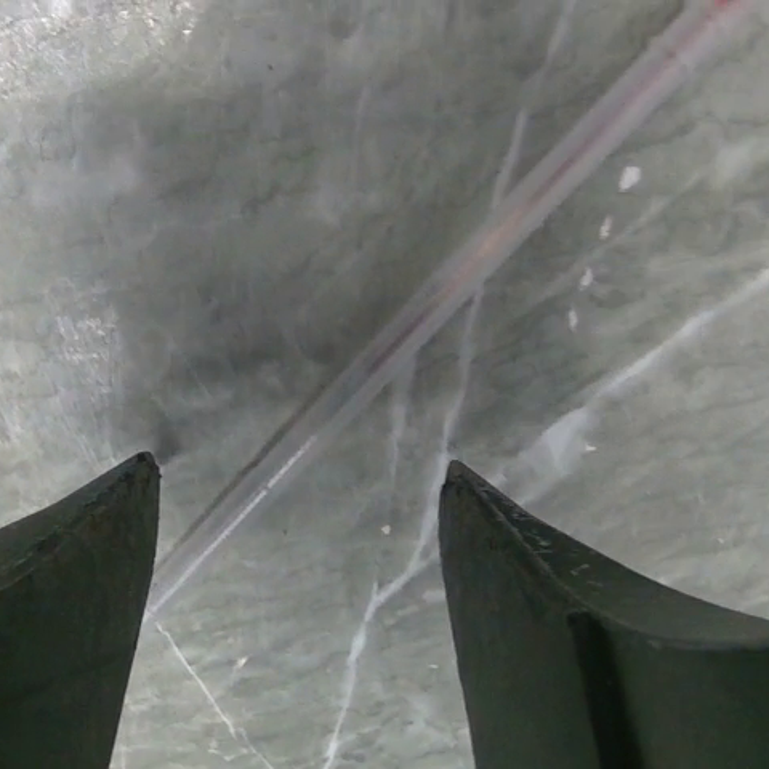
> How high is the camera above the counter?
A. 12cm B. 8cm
A. 12cm
